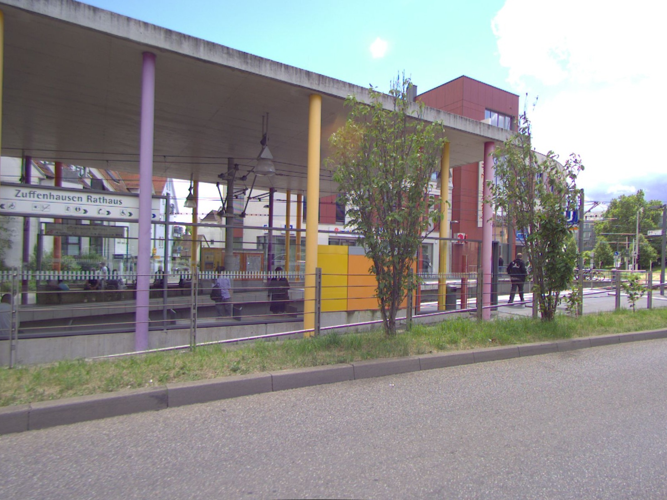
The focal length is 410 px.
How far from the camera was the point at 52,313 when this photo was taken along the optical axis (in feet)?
48.4

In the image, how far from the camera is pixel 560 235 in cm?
854

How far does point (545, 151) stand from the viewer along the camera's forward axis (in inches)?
338

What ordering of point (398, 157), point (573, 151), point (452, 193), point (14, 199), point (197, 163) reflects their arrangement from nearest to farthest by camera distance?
point (398, 157), point (14, 199), point (573, 151), point (197, 163), point (452, 193)

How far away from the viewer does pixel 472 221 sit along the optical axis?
117ft

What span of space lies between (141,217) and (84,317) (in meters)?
11.1

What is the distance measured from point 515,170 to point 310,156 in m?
4.34

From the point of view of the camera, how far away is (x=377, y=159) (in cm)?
637

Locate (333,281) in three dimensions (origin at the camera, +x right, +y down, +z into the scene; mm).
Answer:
(-7, 737, 10047)

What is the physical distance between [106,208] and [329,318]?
535 centimetres

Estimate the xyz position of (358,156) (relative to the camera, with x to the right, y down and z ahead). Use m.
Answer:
(0.39, -1.40, 6.45)

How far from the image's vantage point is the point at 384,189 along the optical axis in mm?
6222

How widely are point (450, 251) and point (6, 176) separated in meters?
32.4

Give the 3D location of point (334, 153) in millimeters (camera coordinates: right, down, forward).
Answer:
(17, -1531, 6785)

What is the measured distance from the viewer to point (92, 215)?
751 cm

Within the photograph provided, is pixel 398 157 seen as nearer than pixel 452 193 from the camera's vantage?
Yes

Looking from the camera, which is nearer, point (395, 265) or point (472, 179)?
point (395, 265)

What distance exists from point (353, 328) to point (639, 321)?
20.7ft

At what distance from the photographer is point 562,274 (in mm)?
8066

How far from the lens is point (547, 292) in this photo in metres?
8.45

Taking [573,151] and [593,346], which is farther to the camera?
[573,151]

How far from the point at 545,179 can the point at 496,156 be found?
111 centimetres

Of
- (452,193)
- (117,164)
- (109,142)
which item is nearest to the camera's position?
(109,142)
